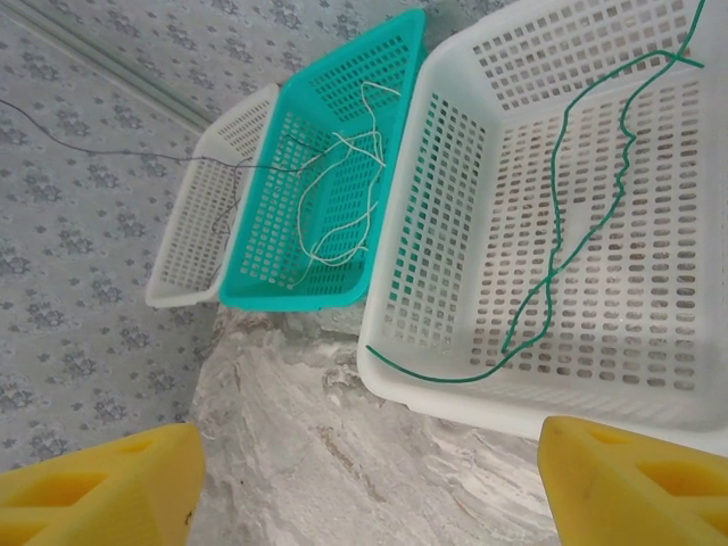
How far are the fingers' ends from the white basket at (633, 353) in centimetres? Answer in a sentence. The distance separating the white basket at (633, 353) from the fingertips is 30.5 cm.
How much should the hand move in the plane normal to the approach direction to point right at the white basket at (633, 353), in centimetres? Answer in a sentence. Move the gripper 19.8 cm to the right and 12.0 cm down.
